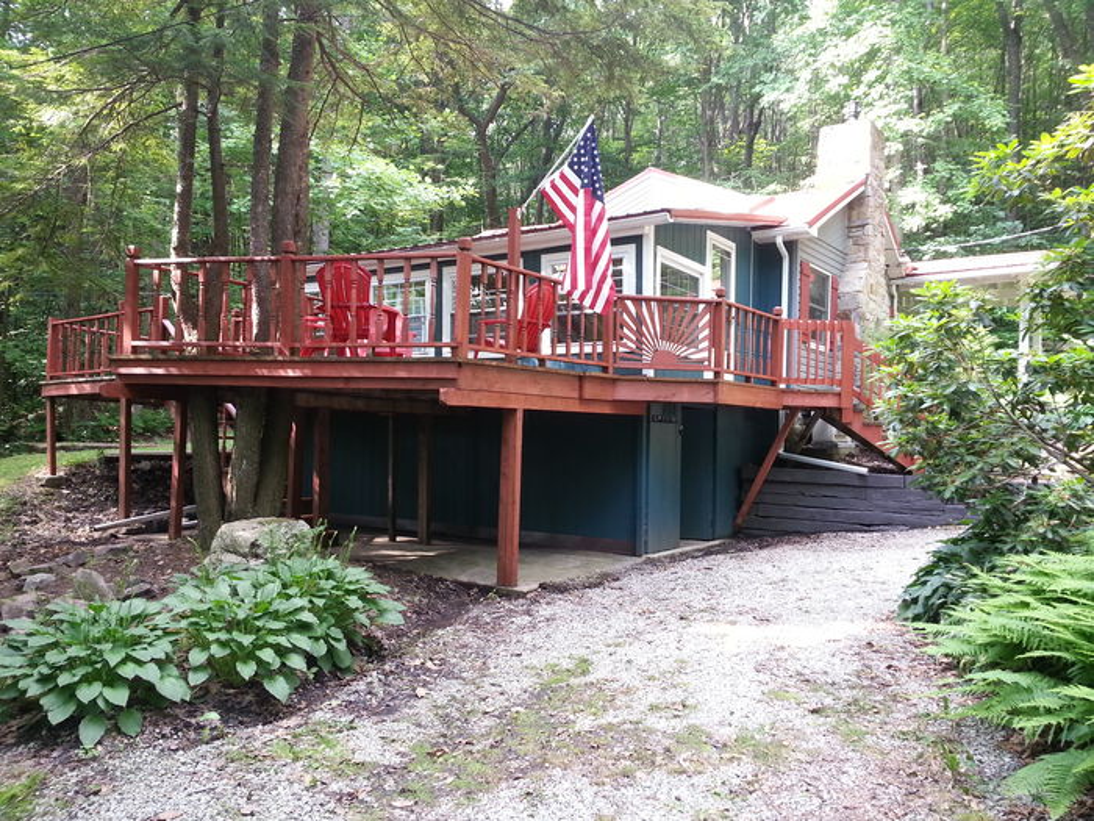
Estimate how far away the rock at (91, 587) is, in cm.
523.2
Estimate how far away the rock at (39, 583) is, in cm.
646.5
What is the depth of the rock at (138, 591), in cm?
588.9
